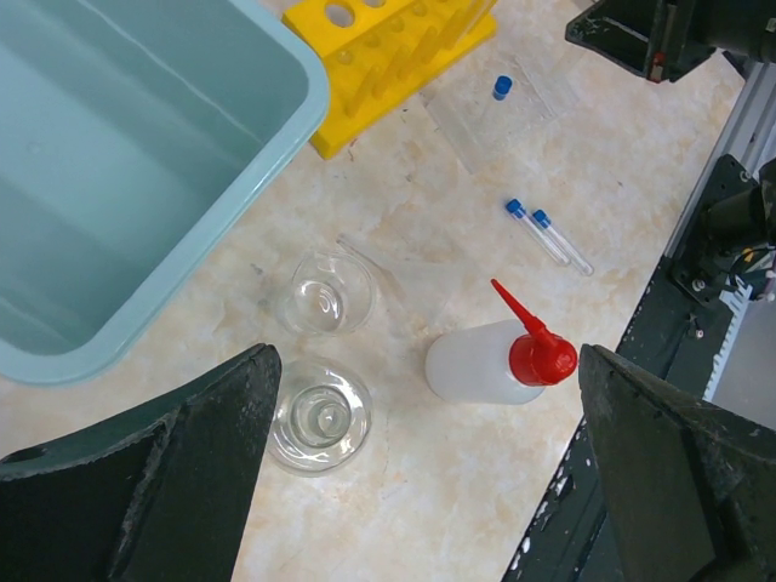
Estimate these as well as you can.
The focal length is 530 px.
Query: If the robot grabbed at the view's centre and missed the teal bin near (109, 115), on which side of the teal bin near (109, 115) did that attempt land, left or right?
Result: Right.
Query: Is the teal bin near (109, 115) neither right of the centre nor in the exact middle of the photo?
Result: Yes.
